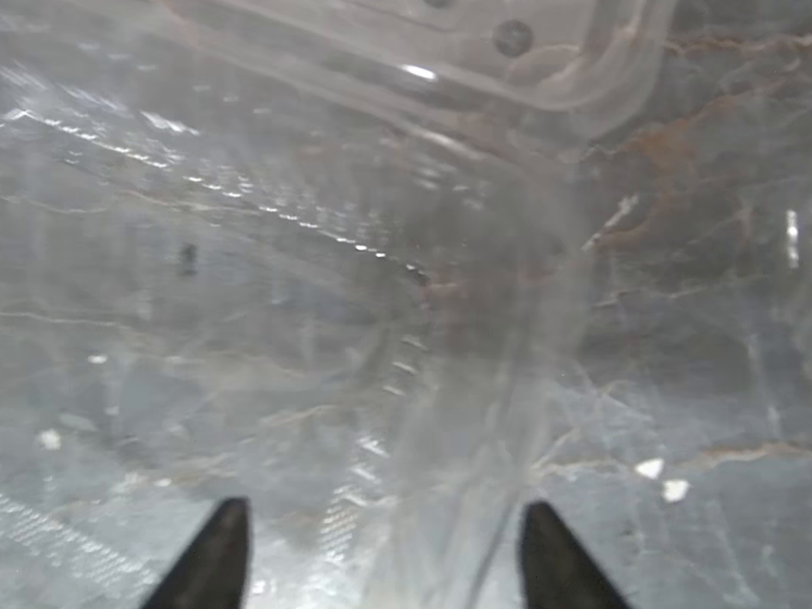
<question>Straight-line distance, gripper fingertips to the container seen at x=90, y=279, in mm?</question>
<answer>Around 101mm</answer>
